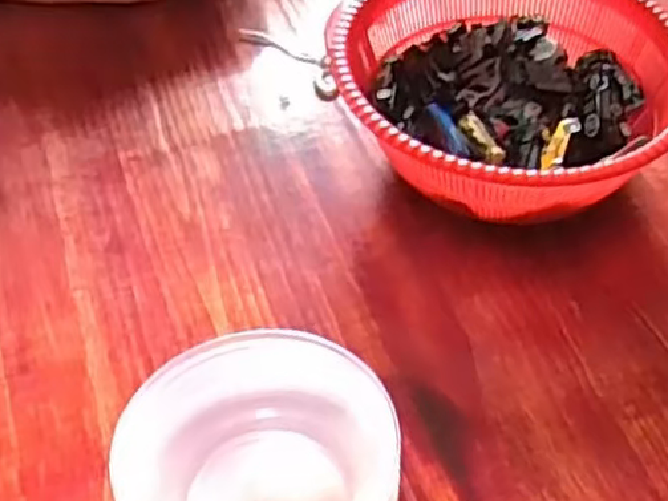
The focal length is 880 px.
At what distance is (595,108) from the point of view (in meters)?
0.572

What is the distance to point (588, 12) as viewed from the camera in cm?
63.4

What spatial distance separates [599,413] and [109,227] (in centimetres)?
33.2

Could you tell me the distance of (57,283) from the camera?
56.7 centimetres

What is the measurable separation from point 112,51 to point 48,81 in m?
0.056

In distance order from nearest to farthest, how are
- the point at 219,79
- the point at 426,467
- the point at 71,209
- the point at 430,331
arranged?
the point at 426,467
the point at 430,331
the point at 71,209
the point at 219,79

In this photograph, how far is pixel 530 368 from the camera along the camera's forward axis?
508 millimetres

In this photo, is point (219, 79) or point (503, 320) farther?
point (219, 79)

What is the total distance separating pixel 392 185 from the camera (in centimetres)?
61.0

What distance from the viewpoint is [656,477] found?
457 millimetres

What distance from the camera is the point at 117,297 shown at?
55.7 cm

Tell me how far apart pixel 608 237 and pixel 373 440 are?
26.9 centimetres

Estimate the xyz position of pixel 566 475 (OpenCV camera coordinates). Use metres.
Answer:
(0.126, 0.122, 0.461)

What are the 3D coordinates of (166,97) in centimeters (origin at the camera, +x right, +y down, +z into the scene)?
(-12.0, -11.2, 68.3)

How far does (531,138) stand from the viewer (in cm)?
56.2

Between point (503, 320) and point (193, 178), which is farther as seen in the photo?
point (193, 178)

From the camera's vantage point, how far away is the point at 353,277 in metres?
0.560

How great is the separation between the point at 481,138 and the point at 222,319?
0.201 m

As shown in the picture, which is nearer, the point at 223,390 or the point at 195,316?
the point at 223,390

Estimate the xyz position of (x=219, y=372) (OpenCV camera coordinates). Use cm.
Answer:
(-4.8, 5.3, 39.2)

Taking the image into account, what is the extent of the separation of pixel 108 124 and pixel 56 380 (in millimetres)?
219

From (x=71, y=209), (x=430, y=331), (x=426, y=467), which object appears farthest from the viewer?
(x=71, y=209)

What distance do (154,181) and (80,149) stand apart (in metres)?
0.064
